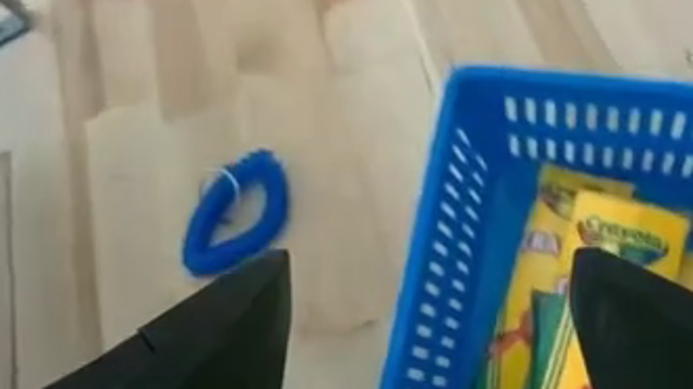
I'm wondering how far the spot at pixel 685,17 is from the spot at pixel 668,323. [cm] 24 cm
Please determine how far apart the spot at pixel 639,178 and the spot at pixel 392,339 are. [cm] 11 cm
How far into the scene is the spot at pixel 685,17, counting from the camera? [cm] 27 cm
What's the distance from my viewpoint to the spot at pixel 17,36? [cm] 38 cm
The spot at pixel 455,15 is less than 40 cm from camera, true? yes
